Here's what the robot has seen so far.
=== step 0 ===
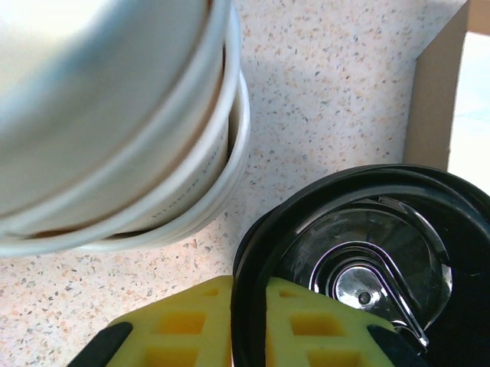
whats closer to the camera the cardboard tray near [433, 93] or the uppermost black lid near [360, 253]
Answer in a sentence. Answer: Of the cardboard tray near [433, 93] and the uppermost black lid near [360, 253], the lower depth value goes to the uppermost black lid.
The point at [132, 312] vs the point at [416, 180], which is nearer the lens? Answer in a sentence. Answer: Of the two, the point at [132, 312] and the point at [416, 180], the one nearest the camera is the point at [132, 312].
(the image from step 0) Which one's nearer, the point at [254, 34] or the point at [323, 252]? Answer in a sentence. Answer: Looking at the point at [254, 34] and the point at [323, 252], what sits nearer the lens is the point at [323, 252].
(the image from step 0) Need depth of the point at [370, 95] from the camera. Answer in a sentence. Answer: Seen from the camera, the point at [370, 95] lies at a depth of 0.227 meters.
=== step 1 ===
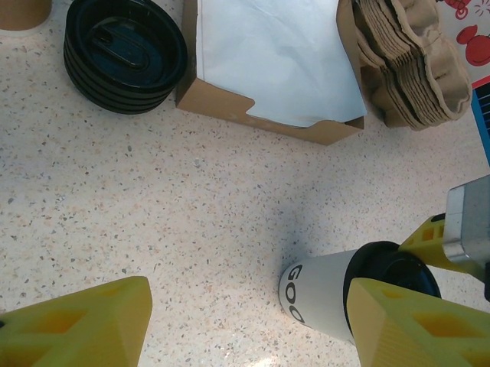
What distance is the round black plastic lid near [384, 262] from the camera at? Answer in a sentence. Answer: The distance from the camera to the round black plastic lid near [384, 262] is 0.212 meters.
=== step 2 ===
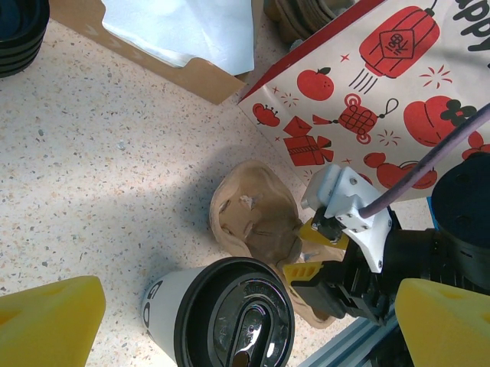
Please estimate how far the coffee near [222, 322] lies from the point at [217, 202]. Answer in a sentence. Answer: Measured point to point, the coffee near [222, 322] and the point at [217, 202] are 0.126 meters apart.
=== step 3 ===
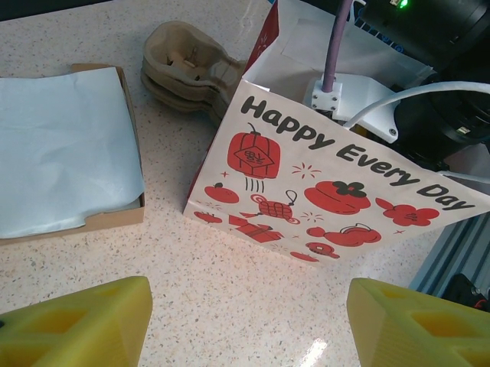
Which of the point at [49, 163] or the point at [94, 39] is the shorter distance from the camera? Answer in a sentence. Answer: The nearer to the camera, of the point at [49, 163] and the point at [94, 39], is the point at [49, 163].
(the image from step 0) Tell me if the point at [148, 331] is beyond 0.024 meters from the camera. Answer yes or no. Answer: yes
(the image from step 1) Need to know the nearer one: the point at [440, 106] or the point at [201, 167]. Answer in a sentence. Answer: Comparing the point at [440, 106] with the point at [201, 167], the nearer to the camera is the point at [201, 167].
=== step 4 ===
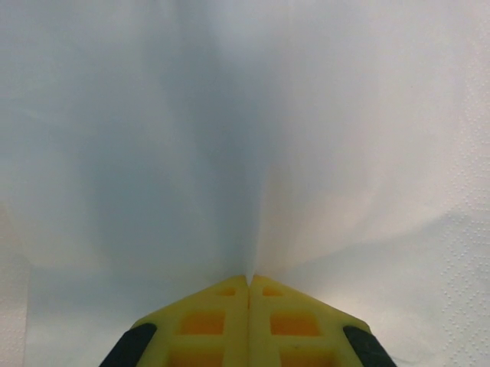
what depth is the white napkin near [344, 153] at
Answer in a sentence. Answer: The white napkin near [344, 153] lies at roughly 0.097 meters from the camera.
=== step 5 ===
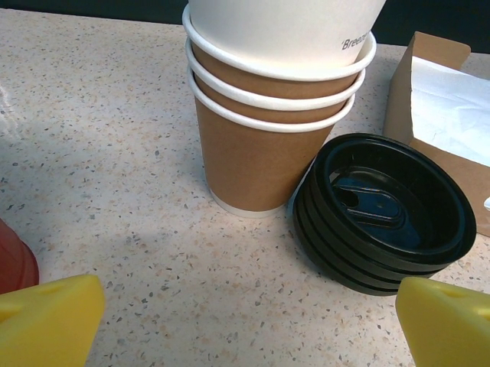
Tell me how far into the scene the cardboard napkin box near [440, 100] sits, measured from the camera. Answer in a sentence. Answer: From the viewpoint of this photo, the cardboard napkin box near [440, 100] is 0.281 meters away.
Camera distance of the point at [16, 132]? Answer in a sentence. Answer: The camera is separated from the point at [16, 132] by 0.232 meters.
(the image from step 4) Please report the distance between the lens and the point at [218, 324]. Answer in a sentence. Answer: The point at [218, 324] has a depth from the camera of 0.070 meters.
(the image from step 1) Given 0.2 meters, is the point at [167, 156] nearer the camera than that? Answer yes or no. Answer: no
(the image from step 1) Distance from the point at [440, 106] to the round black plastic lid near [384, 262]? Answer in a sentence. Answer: The Euclidean distance from the round black plastic lid near [384, 262] to the point at [440, 106] measures 0.271 meters.
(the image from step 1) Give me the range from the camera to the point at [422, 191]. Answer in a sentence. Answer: In camera coordinates, the point at [422, 191] has a depth of 0.476 meters.
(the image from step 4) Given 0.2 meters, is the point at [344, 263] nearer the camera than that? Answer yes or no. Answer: yes
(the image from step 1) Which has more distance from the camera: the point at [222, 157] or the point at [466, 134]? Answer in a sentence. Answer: Between the point at [466, 134] and the point at [222, 157], the more distant from the lens is the point at [466, 134].
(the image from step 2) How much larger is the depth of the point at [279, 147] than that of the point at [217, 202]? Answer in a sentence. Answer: The range offset of the point at [279, 147] beyond the point at [217, 202] is 0.119 meters.
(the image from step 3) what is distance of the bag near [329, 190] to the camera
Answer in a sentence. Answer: Relative to the camera, the bag near [329, 190] sits at a depth of 0.246 meters.
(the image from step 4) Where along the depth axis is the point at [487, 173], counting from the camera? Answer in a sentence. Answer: The camera sees the point at [487, 173] at a depth of 0.100 meters.
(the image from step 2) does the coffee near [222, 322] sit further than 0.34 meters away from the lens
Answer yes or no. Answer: no
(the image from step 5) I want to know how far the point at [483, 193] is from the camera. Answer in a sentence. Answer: Along the camera's viewing axis, the point at [483, 193] is 0.192 meters out.
